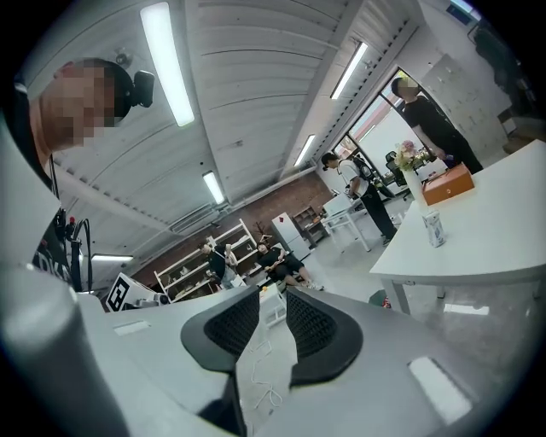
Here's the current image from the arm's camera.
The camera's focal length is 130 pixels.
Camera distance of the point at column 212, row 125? 5.0 feet
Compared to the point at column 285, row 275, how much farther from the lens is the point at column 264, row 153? 3.1 feet
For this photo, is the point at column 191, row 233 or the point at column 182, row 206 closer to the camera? the point at column 182, row 206
